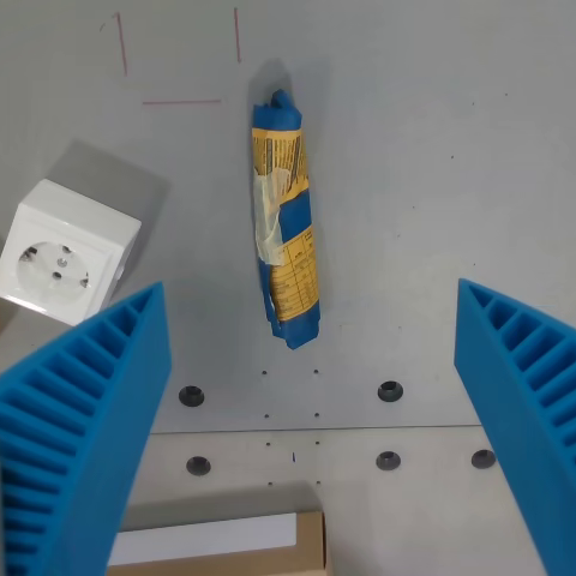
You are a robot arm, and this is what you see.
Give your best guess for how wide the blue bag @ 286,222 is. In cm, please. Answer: 3.6
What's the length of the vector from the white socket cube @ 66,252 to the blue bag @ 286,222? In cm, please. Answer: 13.1
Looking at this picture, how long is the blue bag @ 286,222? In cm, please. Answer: 15.5
